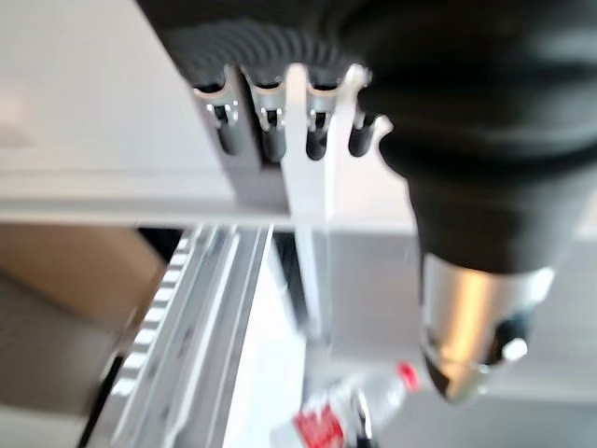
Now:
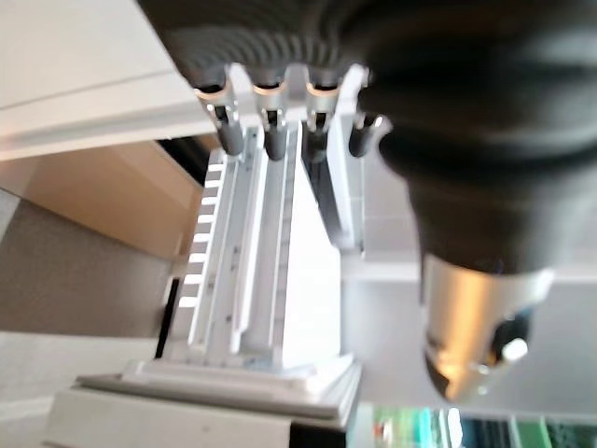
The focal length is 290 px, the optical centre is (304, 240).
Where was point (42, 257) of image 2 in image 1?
out of view
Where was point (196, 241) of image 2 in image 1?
[147, 319]
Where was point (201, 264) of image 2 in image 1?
[146, 346]
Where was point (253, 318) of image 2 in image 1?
[192, 416]
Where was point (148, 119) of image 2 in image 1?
[124, 201]
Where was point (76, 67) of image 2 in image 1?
[63, 151]
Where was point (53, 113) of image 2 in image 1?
[29, 184]
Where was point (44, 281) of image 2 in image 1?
out of view
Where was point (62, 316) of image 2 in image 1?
out of view
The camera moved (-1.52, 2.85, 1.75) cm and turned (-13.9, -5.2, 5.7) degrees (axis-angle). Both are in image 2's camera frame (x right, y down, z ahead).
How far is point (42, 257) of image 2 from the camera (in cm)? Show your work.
In image 1: out of view, so can't triangulate
Estimated depth: about 74.1 cm
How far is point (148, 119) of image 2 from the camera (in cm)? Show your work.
In image 1: (124, 201)
Lens distortion: small
Corrected for the turn = (124, 201) rotated by (13.9, 5.2, -5.7) degrees = (144, 147)
Parallax in y = 147 - 119 = 28 px
Pixels from centre = 147 - 240 = -93 px
Depth = (focal length * move down - pixels from centre * move ahead) / parallax = (290 * 2.85 - (-93) * 1.75) / 28 = (826.5 - (-162.75)) / 28 = 989.25 / 28 = 35.3 cm
